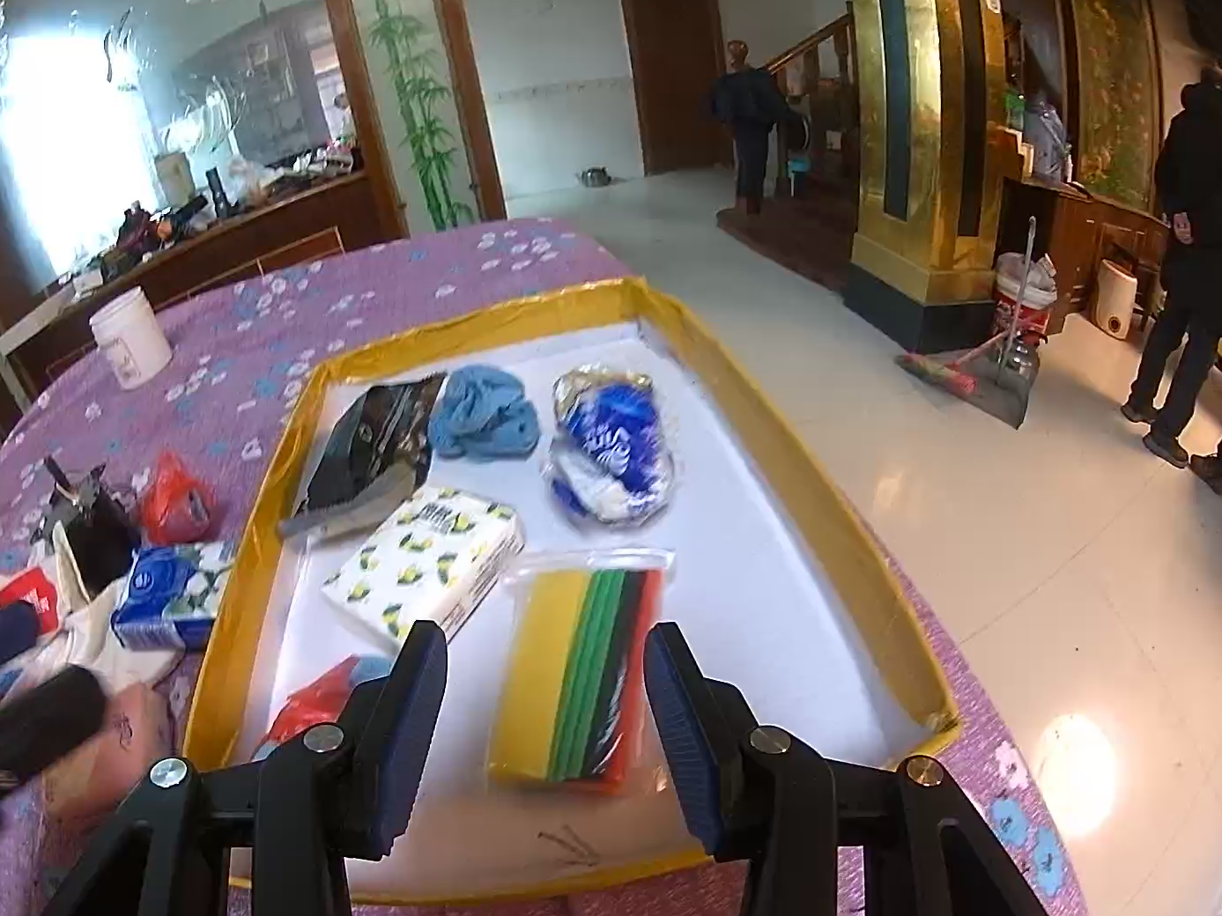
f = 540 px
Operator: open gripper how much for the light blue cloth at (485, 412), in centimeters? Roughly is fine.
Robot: around 6 cm
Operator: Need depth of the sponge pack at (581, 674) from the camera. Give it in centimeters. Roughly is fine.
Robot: around 16 cm
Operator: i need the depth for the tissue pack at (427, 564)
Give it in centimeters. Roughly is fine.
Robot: around 20 cm
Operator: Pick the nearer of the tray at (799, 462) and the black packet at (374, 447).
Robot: the tray
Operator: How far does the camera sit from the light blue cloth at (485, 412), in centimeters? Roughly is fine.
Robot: around 27 cm
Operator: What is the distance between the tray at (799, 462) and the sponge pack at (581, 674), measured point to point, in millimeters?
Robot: around 116 mm
